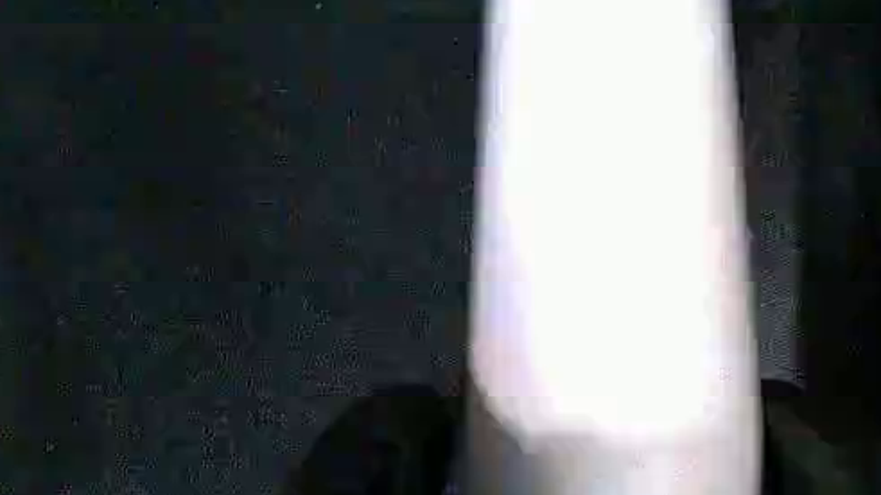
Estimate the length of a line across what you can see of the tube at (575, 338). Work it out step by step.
Real span ≈ 3.6 cm
Opposite edges: (472, 338), (752, 338)
Span in the image = 752 - 472 = 280 px
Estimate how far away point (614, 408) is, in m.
0.084
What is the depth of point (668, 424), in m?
0.083
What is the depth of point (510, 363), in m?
0.088
